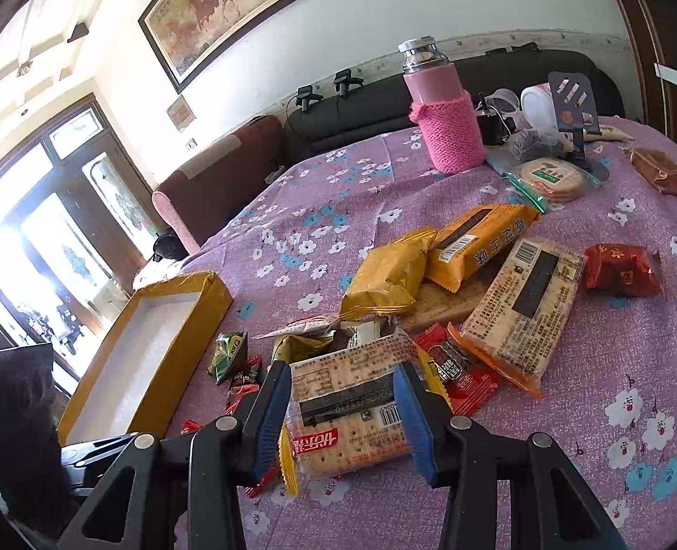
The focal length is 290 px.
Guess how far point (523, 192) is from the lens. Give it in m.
I'd say 0.256 m.
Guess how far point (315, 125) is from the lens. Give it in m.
I'd say 1.456 m.
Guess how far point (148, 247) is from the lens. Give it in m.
I'd say 2.840 m.
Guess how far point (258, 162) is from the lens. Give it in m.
I'd say 1.628 m.
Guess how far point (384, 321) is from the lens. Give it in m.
I'd say 0.199 m.
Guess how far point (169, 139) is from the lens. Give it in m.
I'd say 2.282 m.
